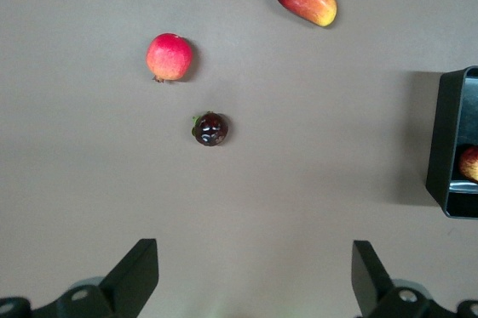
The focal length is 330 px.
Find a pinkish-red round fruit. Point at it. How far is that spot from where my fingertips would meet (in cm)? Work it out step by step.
Where the fingertips would meet: at (254, 257), depth ≈ 16.4 cm
Pinkish-red round fruit: at (169, 54), depth ≈ 54.6 cm
Forward = object depth − fingertip depth = 54.6 − 16.4 = 38.2 cm
Right of the fingertips ≈ -16.6 cm
Down from the fingertips ≈ -19.2 cm
Total distance = √(forward² + right² + down²) = √(38.2² + (-16.6)² + (-19.2)²) = 45.9 cm
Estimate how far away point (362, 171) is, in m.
0.627
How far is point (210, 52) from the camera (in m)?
0.604
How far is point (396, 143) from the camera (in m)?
0.615
